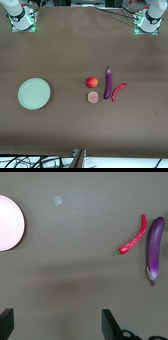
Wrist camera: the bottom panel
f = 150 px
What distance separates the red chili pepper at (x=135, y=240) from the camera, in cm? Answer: ~52.3 cm
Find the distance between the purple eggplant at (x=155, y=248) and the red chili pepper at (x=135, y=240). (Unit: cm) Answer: ~7.0 cm
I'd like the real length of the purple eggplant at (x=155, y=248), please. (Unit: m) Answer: ~0.225 m
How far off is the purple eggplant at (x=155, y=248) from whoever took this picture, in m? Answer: ~0.510 m
